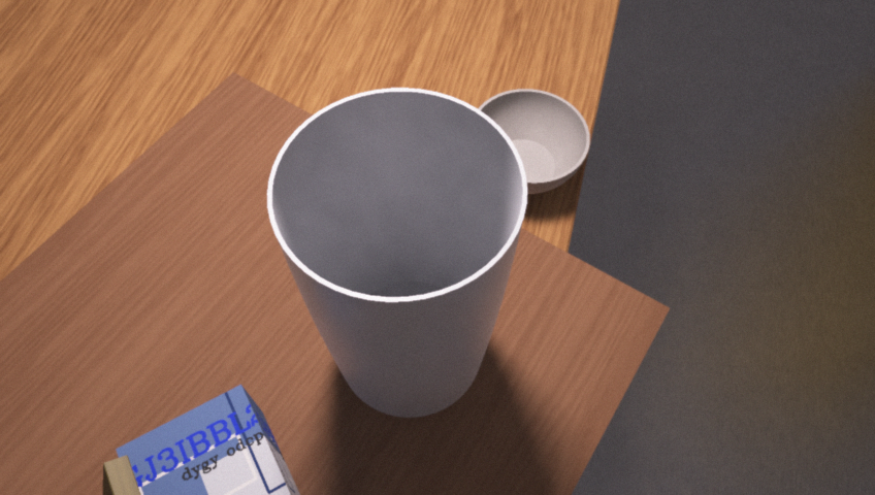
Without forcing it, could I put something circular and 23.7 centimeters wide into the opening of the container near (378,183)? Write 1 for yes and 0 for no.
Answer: 0
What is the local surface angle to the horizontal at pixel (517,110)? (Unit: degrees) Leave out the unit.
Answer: 66
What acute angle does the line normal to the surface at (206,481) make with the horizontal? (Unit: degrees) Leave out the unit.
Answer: 90
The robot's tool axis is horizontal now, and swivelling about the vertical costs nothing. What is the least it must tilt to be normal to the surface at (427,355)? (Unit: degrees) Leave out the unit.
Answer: 2
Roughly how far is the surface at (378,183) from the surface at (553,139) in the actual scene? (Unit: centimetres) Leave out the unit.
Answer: 21.4
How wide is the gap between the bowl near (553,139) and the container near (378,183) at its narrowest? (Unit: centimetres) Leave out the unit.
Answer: 8.3
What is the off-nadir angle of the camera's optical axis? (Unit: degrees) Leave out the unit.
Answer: 30
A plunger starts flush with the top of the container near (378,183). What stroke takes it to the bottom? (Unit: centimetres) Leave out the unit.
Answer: 18.9
